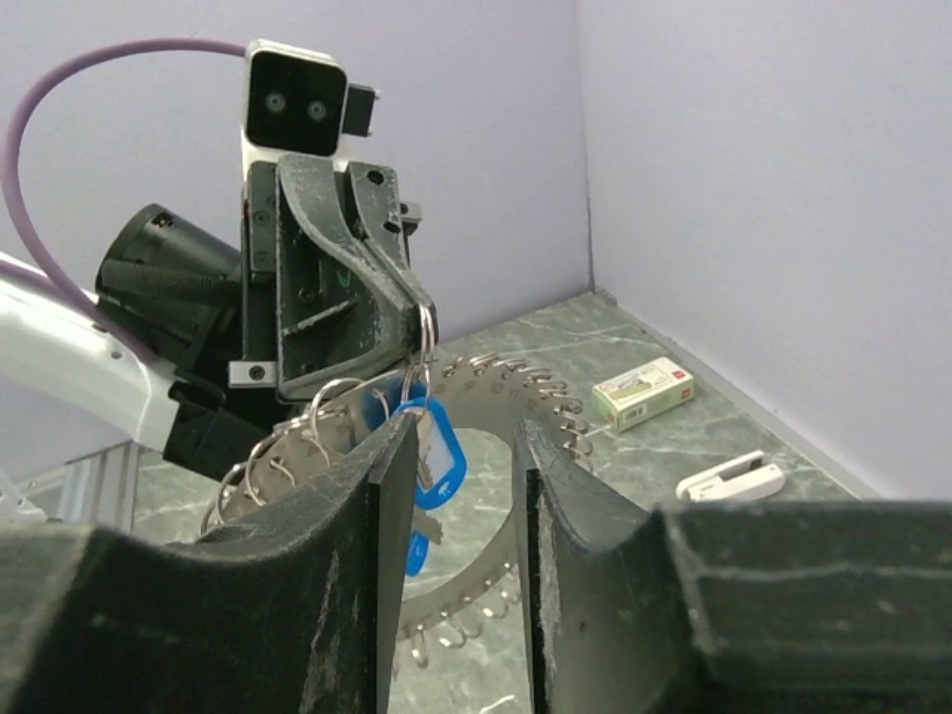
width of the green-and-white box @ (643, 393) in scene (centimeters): 6.1
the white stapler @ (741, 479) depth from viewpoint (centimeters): 58.0
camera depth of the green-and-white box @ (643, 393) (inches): 27.1
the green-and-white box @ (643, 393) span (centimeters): 11.7
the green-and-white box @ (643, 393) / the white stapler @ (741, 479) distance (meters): 0.151
